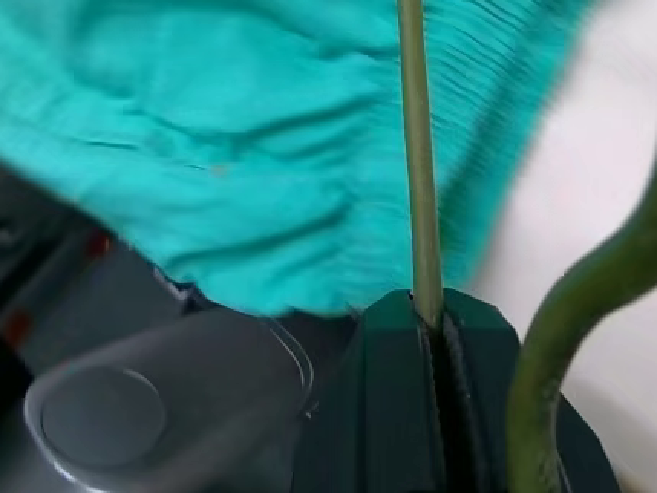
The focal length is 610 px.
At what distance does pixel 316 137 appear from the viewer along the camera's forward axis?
0.487 ft

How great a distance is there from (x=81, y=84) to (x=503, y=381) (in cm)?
17.4

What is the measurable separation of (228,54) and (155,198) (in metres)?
0.044

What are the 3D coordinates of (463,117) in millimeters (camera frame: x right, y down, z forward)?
(34, -32, 150)

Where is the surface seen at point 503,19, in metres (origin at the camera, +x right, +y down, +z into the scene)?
(0.043, -0.056, 0.147)

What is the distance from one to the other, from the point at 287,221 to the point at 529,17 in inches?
3.11

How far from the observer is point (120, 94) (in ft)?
0.606

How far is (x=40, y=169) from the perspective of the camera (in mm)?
191

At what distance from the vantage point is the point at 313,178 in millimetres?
150

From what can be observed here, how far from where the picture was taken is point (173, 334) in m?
0.347

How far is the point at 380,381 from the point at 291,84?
0.332 ft

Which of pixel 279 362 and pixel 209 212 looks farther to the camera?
pixel 279 362

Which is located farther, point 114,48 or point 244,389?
point 244,389

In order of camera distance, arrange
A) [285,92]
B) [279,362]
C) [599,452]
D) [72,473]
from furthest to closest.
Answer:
[279,362] > [72,473] > [285,92] > [599,452]

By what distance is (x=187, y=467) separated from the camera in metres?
0.293

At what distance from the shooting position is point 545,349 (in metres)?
0.054

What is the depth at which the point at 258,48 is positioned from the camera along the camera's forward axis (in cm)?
16.0

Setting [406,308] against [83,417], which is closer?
[406,308]

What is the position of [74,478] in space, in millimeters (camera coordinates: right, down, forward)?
(-109, 100, 262)

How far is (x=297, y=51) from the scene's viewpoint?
0.157 metres

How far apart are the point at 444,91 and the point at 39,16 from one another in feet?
0.436

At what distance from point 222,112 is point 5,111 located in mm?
90

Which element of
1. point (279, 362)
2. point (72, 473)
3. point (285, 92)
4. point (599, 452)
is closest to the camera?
point (599, 452)
